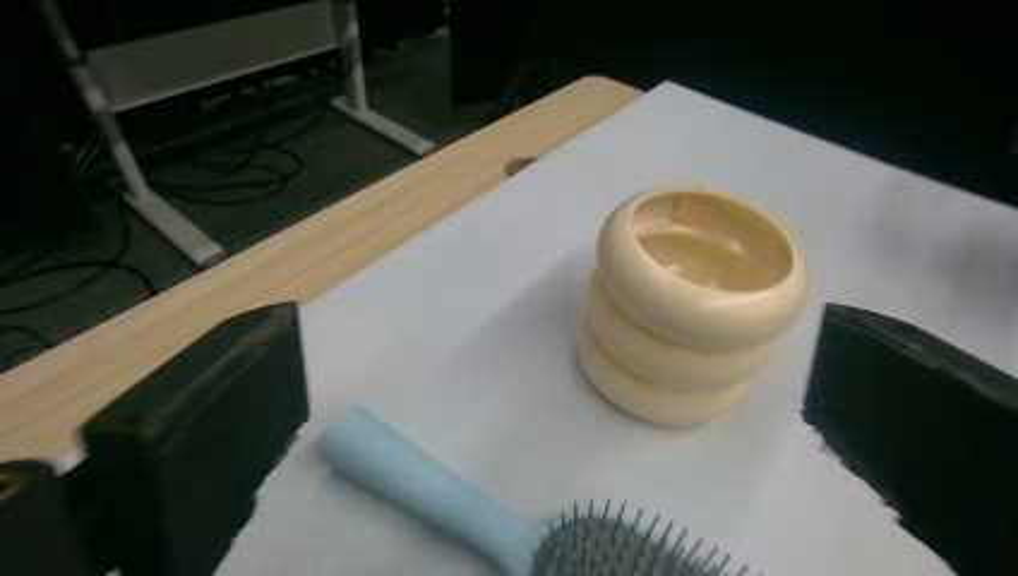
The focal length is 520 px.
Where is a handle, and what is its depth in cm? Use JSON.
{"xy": [373, 457], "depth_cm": 23.9}
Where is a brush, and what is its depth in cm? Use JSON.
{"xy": [642, 548], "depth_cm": 21.3}
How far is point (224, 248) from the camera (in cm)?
134.3
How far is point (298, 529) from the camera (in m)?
0.237
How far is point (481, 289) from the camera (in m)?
0.354
